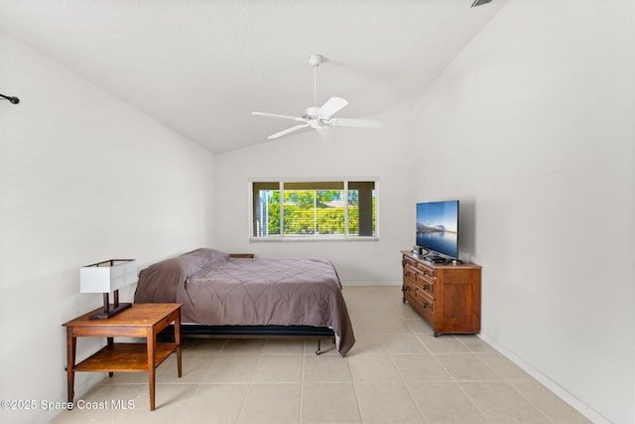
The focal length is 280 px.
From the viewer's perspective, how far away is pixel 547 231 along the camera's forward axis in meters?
2.21

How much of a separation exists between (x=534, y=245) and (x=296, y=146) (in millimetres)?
3968

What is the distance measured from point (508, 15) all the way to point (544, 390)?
3.26 meters

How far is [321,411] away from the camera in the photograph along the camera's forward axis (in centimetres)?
196

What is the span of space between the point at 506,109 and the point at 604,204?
4.19 ft

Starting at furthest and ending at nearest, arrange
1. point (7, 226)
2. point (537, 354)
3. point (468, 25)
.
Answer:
point (468, 25), point (537, 354), point (7, 226)

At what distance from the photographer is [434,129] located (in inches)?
165

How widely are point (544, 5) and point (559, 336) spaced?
2.59m

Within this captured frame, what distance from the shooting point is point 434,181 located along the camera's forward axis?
4215 millimetres

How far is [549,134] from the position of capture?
2.18m

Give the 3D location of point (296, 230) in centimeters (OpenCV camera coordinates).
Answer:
(-42, 37, 538)

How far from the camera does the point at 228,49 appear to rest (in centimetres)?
221

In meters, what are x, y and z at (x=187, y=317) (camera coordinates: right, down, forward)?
(-1.31, 1.06, 2.78)

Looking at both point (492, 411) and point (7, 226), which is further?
point (492, 411)

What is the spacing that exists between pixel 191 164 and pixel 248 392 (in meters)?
3.32

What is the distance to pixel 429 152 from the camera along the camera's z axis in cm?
437

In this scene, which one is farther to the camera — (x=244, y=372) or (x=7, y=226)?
(x=244, y=372)

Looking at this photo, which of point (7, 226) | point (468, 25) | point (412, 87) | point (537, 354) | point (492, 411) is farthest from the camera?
point (412, 87)

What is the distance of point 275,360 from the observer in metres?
2.65

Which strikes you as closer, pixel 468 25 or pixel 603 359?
pixel 603 359

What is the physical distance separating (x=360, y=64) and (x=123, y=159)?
262 cm

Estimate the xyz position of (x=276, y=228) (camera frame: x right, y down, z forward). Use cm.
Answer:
(-80, 33, 538)

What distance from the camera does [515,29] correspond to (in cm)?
251
